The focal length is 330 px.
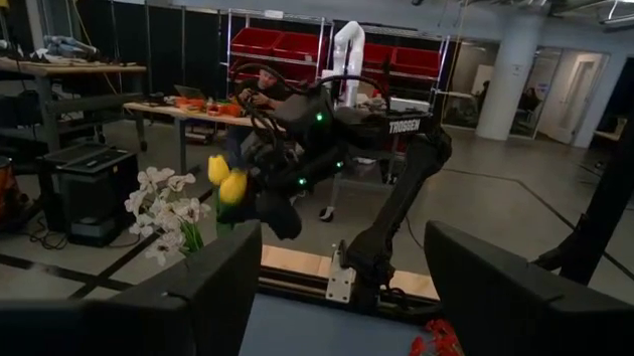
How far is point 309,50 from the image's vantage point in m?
3.872

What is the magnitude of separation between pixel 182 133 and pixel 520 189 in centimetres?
410.6

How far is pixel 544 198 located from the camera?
3.883 m

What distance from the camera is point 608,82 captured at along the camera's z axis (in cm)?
512.9

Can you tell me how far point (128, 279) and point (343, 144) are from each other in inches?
79.57

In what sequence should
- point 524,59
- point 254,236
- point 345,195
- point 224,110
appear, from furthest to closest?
point 524,59, point 345,195, point 224,110, point 254,236

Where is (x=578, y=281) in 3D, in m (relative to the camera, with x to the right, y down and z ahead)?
(0.482, 0.190, 0.589)

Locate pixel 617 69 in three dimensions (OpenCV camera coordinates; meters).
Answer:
(4.730, -1.703, 5.069)

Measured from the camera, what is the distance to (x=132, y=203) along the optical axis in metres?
0.417

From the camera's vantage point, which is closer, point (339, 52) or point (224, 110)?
point (339, 52)

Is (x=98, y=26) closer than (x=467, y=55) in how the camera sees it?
Yes

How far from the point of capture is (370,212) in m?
3.145

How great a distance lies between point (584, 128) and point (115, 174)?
670.6 centimetres

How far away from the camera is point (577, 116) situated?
17.672 feet

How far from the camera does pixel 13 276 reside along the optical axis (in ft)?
6.173

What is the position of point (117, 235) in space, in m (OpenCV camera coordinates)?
(-1.453, 0.421, 2.354)

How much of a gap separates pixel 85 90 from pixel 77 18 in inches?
58.86

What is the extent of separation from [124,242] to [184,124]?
144.1 centimetres

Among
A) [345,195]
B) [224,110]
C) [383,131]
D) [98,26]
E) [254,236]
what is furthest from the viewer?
[98,26]

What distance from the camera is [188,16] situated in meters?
4.018

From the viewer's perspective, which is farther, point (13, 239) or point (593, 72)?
point (593, 72)

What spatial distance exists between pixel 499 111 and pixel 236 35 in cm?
406.2

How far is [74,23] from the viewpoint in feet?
13.785
